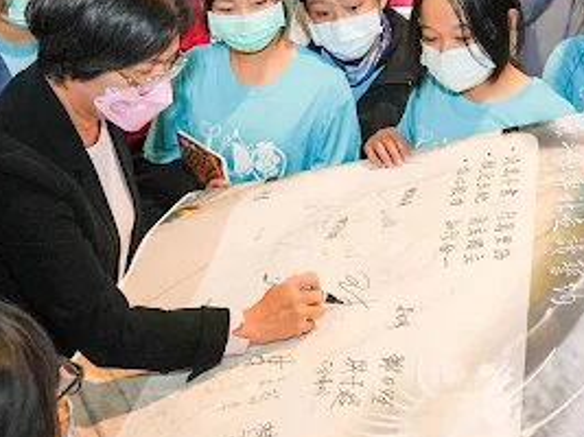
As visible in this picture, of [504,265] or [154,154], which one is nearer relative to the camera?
[504,265]

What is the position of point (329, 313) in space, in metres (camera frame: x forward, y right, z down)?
(1.68, 0.07, 0.17)

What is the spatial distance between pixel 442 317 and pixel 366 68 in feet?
3.55

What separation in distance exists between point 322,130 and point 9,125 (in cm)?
80

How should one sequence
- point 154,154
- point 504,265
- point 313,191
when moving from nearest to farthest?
point 504,265 < point 313,191 < point 154,154

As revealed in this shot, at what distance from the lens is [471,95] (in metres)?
2.24

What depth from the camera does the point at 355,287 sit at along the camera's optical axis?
1.73 metres

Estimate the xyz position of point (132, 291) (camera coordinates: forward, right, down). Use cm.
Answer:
(186, -32, 15)

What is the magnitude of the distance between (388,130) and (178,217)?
1.78 feet

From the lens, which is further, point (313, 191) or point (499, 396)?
point (313, 191)

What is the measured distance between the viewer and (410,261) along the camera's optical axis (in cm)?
177

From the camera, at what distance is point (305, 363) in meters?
1.57

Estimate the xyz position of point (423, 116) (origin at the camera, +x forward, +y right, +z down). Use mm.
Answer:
(2316, 325, -252)

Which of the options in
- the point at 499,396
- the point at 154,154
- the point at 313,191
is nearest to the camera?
the point at 499,396

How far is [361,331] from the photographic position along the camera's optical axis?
1.62m

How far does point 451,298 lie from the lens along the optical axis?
5.38ft

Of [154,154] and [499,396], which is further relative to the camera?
[154,154]

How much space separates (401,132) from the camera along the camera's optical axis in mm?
2379

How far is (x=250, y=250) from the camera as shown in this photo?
1908 mm

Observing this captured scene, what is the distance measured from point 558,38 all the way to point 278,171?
50.2 inches

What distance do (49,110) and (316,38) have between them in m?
0.89

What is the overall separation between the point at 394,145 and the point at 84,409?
936 millimetres

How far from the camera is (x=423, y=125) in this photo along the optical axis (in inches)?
91.0
